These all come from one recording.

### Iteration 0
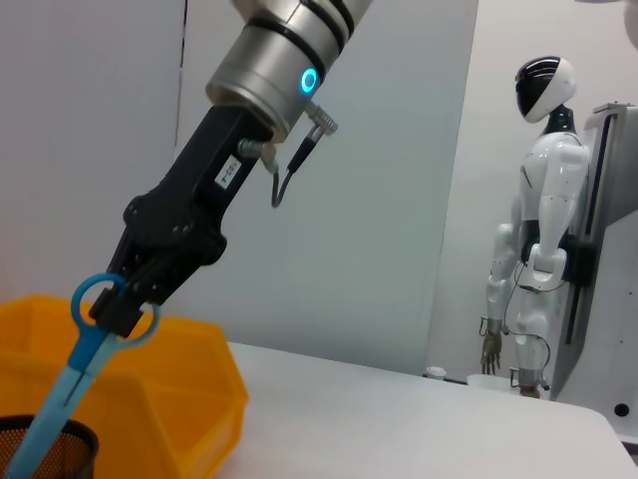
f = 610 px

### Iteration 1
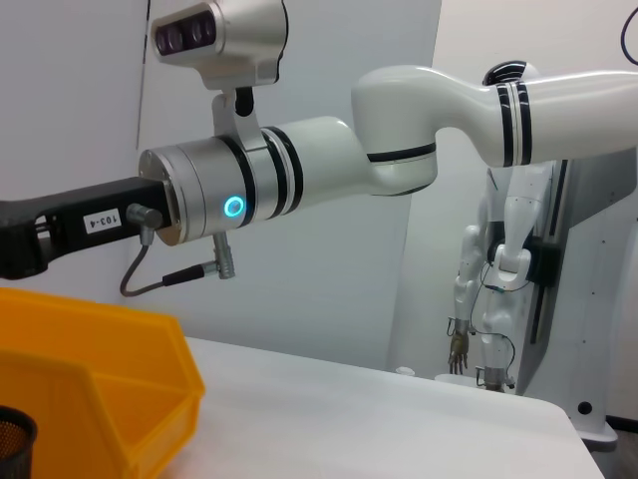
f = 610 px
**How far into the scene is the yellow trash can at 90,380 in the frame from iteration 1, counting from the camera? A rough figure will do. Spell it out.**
Thirty-nine centimetres.

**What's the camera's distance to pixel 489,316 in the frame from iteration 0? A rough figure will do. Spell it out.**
Two hundred fifty-three centimetres.

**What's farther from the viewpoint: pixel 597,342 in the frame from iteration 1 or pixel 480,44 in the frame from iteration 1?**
Pixel 480,44 in the frame from iteration 1.

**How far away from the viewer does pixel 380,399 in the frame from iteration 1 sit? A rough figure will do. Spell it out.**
Seventy-two centimetres.

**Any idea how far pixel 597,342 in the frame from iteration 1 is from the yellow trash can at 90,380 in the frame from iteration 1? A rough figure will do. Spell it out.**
One hundred ninety-nine centimetres.

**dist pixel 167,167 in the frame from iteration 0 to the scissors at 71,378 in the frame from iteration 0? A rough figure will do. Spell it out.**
Fifty-seven centimetres.

